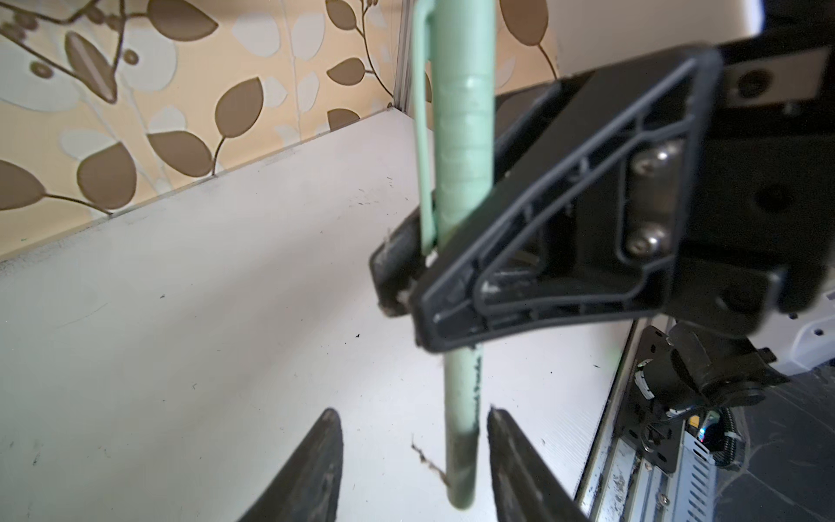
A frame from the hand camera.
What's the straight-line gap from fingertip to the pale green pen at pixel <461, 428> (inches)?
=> 0.7
